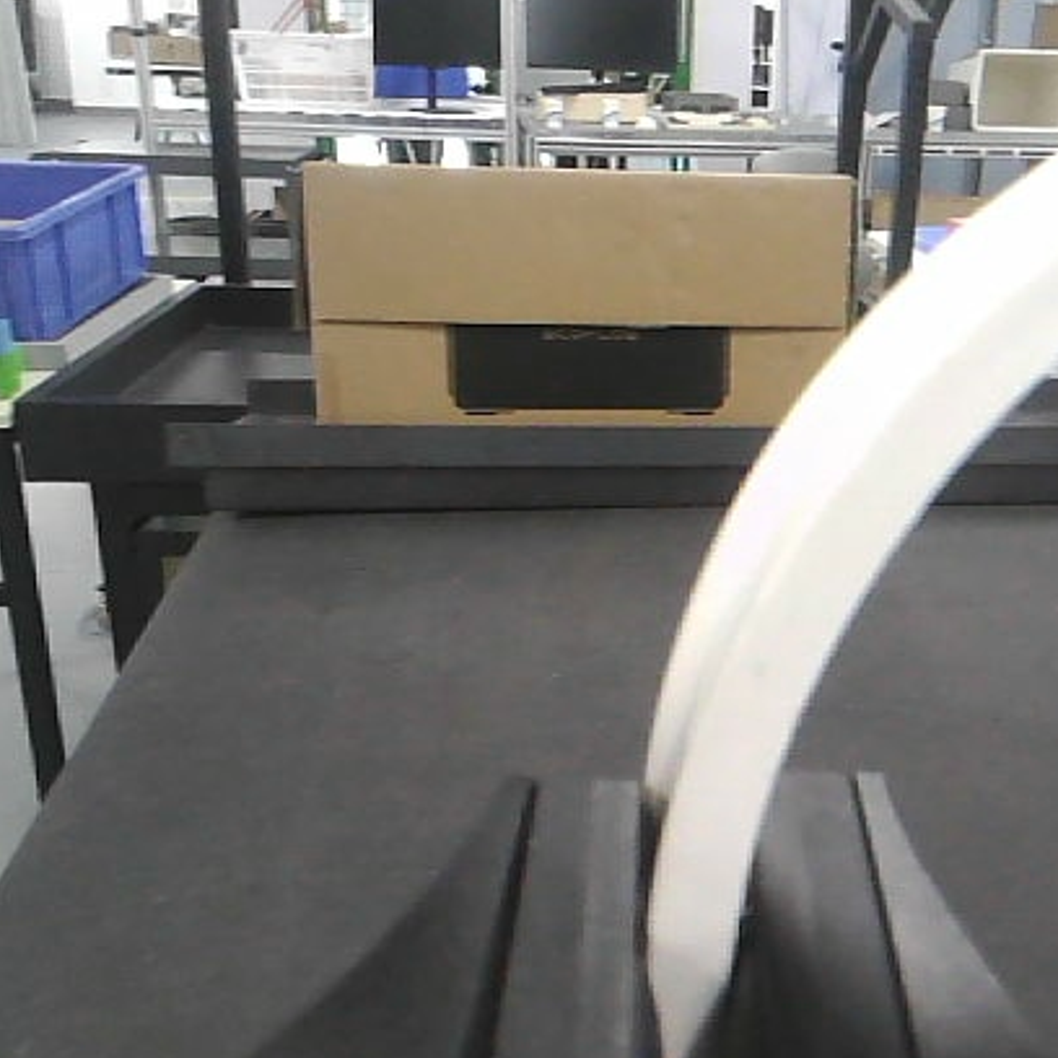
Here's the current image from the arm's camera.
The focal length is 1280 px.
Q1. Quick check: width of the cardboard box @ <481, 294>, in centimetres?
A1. 20.5 centimetres

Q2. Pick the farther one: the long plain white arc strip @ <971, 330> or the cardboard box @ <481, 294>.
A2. The cardboard box

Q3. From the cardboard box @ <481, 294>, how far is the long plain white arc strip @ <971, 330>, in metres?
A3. 0.975 metres

